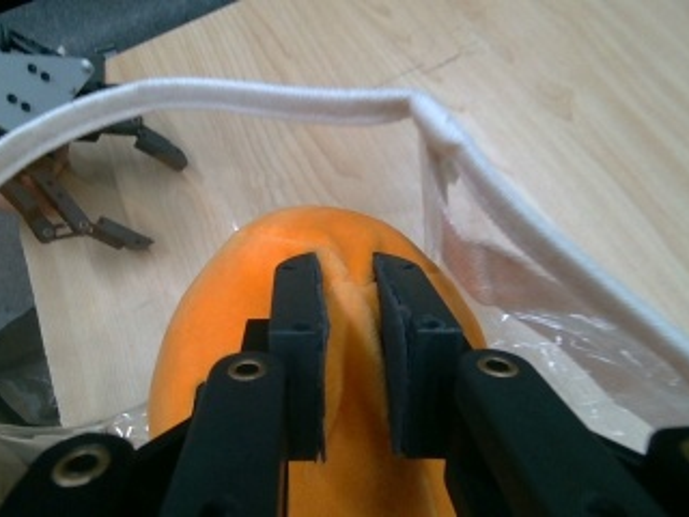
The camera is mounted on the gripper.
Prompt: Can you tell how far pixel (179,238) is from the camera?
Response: about 13.3 in

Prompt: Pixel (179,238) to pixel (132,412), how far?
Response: about 4.9 in

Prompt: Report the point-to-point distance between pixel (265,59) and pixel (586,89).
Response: about 10.0 in

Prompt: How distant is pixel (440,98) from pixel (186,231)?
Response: about 8.7 in

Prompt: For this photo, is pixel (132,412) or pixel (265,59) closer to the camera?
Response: pixel (132,412)

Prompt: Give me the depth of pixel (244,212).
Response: about 13.5 in

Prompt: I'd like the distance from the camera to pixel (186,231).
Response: about 13.4 in

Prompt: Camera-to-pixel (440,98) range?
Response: about 14.6 in

